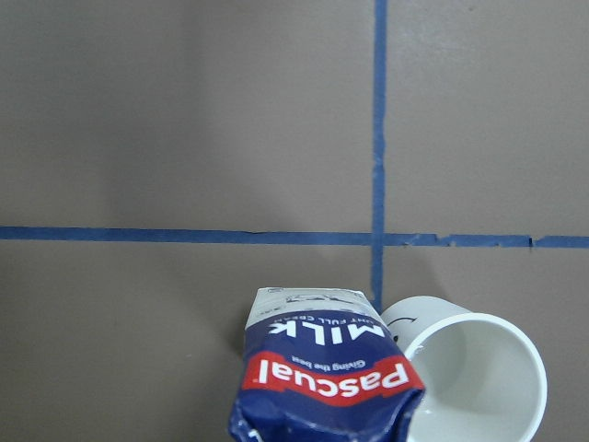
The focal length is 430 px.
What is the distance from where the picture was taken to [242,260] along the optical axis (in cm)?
31.6

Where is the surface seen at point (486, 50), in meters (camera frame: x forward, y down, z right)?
(0.332, -0.135, 0.149)

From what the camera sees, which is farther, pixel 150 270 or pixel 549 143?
pixel 549 143

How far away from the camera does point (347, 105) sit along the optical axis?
0.323m

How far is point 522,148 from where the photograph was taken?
1.096ft

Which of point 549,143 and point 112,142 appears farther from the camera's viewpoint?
point 549,143

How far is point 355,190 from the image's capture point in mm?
324

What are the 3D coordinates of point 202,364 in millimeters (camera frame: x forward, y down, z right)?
(314, 103, -67)

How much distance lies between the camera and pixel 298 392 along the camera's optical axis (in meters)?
0.163

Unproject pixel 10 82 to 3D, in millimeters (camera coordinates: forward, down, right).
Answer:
(306, -102, -205)

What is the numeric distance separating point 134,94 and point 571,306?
1.220 feet

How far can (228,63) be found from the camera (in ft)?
1.040

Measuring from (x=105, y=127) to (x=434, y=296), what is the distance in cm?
27.6

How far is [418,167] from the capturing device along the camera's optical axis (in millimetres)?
327

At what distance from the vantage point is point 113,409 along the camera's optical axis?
308 millimetres

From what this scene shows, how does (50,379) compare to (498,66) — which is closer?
(50,379)

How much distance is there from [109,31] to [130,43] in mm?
17

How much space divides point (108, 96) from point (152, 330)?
173 millimetres

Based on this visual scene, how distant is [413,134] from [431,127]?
15 mm

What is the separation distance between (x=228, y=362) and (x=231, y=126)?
0.571ft

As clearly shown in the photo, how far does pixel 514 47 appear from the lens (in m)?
0.334
